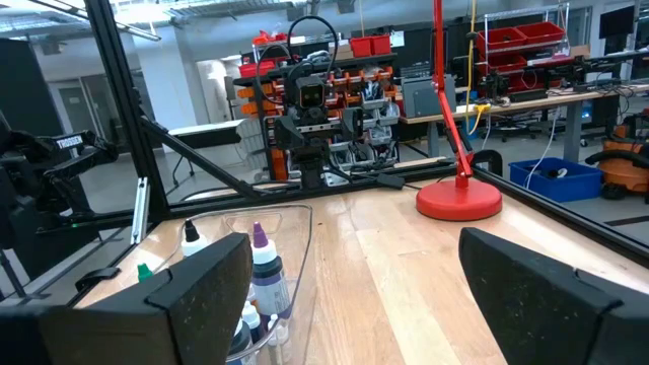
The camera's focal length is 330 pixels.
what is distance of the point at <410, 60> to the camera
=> 12.3 ft.
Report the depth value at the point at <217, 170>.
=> 2.4 ft.
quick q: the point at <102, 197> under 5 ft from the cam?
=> No.
